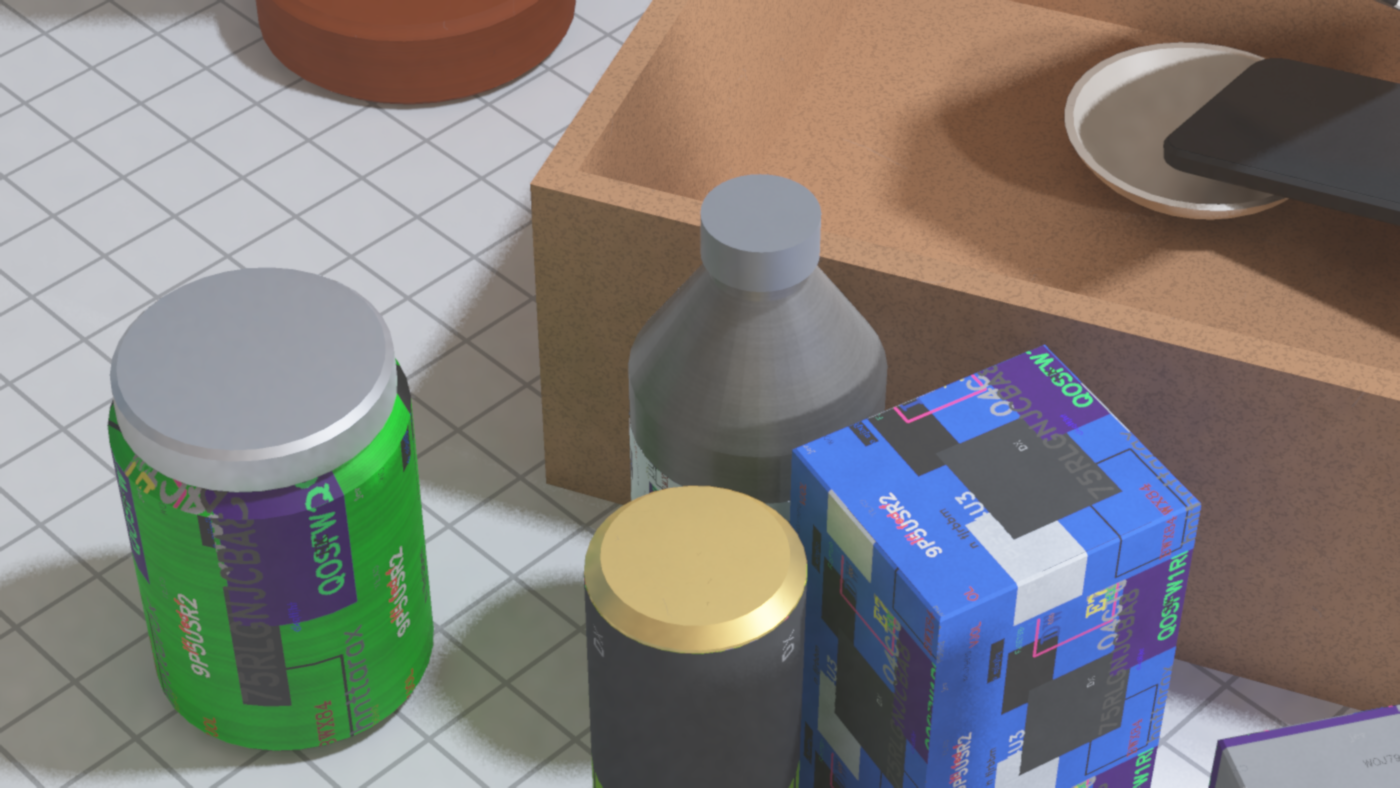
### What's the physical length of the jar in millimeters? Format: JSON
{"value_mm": 136}

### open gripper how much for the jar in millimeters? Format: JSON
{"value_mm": 78}

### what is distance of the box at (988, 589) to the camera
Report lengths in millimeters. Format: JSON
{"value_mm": 660}

